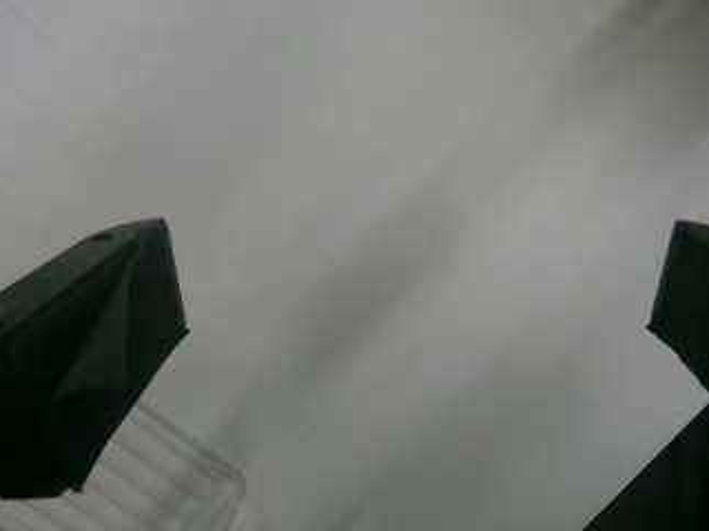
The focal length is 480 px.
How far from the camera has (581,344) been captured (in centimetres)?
18.2

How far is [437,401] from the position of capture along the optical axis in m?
0.186

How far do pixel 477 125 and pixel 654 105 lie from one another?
0.224 feet

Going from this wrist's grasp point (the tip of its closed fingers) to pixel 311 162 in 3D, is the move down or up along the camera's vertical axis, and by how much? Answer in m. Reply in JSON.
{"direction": "up", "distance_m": 0.033}

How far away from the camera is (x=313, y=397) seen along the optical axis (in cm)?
18.7

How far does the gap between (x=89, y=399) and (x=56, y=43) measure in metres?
0.156

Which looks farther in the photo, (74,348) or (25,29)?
(25,29)

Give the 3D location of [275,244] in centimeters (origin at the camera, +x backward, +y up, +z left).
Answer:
(-18.0, 0.8, 2.8)

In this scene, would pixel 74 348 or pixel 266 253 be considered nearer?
pixel 74 348

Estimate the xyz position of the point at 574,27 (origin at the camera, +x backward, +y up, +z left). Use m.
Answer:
(-0.168, 0.087, -0.081)

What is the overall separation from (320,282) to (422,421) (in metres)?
0.068

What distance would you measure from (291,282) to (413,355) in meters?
0.054

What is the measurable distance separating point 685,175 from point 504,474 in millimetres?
138

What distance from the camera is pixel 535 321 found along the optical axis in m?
0.182

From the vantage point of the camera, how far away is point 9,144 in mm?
178

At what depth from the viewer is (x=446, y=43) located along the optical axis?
0.558 ft

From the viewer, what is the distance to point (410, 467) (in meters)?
0.189

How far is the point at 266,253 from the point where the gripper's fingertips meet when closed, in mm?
87

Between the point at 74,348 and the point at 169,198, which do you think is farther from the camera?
the point at 169,198

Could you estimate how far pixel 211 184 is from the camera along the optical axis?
0.585 ft

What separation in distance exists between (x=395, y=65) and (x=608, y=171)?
89 mm

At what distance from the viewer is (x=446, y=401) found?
0.610ft

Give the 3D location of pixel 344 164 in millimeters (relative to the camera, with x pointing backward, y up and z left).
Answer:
(-176, 37, 3)

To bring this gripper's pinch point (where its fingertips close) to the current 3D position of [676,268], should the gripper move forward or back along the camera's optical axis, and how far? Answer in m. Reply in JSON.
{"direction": "back", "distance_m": 0.024}

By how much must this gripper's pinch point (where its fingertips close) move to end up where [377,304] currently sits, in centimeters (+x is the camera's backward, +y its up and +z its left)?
(-7.5, -1.9, 0.5)
